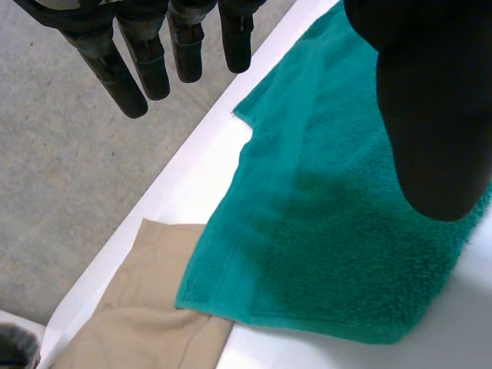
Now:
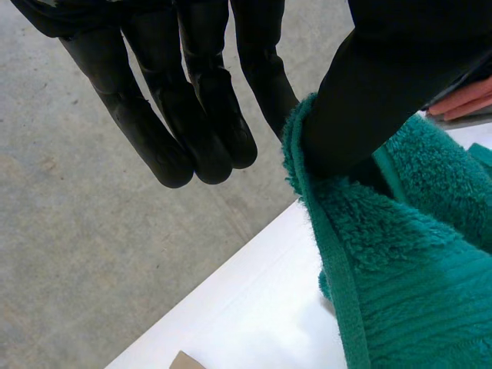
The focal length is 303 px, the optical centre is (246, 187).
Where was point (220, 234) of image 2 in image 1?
[175, 106]
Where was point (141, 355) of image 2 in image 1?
[118, 242]
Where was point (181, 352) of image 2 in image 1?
[144, 219]
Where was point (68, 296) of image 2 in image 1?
[21, 201]
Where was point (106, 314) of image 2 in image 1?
[72, 212]
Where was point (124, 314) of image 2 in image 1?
[92, 209]
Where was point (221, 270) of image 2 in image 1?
[185, 144]
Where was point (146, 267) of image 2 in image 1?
[100, 157]
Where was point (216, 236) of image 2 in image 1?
[171, 109]
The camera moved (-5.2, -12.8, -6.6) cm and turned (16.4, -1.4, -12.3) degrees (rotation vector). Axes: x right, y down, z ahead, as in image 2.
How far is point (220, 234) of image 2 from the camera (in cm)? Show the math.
In image 1: (175, 106)
Lens distortion: small
Corrected for the turn = (175, 106) rotated by (-16.4, 1.4, 12.3) degrees = (194, 182)
Parallax in y = 182 - 234 = -52 px
Pixels from centre = 182 - 187 = -5 px
Depth = (focal length · move down - pixels from centre · move ahead) / parallax = (303 · (-12.8) - (-5) · (-6.6)) / (-52) = (-3878.4 - 33) / (-52) = -3911.4 / (-52) = 75.2 cm
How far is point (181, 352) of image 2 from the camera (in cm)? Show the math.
In image 1: (144, 219)
Lens distortion: small
Corrected for the turn = (144, 219) rotated by (-16.4, 1.4, 12.3) degrees = (132, 287)
Parallax in y = 287 - 352 = -65 px
Pixels from centre = 287 - 187 = 100 px
Depth = (focal length · move down - pixels from centre · move ahead) / parallax = (303 · (-12.8) - 100 · (-6.6)) / (-65) = (-3878.4 - (-660)) / (-65) = -3218.4 / (-65) = 49.5 cm
